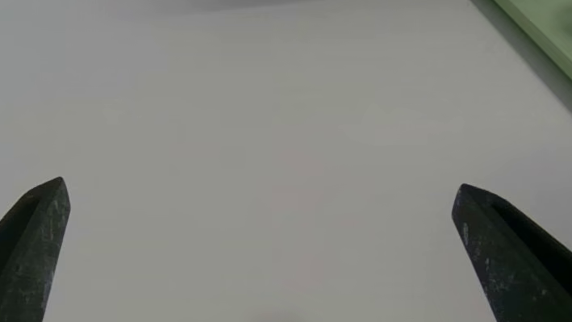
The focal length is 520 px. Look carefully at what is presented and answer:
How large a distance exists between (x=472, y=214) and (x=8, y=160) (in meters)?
0.25

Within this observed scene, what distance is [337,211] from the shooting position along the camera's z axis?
242mm

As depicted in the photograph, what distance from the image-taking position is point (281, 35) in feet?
1.23

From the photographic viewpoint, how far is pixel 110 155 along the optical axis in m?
0.28

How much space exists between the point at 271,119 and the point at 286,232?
86 millimetres

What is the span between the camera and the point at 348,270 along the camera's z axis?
0.22 m

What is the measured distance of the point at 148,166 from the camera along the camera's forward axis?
0.27 metres

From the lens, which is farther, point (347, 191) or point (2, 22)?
point (2, 22)

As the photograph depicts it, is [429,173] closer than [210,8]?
Yes

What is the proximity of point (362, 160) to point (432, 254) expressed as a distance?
0.214 ft

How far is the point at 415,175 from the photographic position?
0.26 metres

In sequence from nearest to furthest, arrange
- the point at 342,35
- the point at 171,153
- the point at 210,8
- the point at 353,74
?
the point at 171,153, the point at 353,74, the point at 342,35, the point at 210,8

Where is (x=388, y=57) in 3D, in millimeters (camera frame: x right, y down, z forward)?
(63, -64, 344)

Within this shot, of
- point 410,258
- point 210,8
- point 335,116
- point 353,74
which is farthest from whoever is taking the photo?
point 210,8

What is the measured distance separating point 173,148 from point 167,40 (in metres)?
0.12

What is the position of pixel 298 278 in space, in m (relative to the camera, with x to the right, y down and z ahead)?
(0.005, 0.048, 0.213)

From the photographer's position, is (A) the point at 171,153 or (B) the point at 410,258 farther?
(A) the point at 171,153

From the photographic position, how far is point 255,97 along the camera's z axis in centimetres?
31.6

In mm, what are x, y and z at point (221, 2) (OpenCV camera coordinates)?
(-52, -124, 420)

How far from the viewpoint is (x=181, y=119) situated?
30.1 cm

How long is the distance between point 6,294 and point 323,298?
0.473ft

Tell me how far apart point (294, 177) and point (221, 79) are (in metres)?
0.10

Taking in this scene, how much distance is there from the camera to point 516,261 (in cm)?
10.2
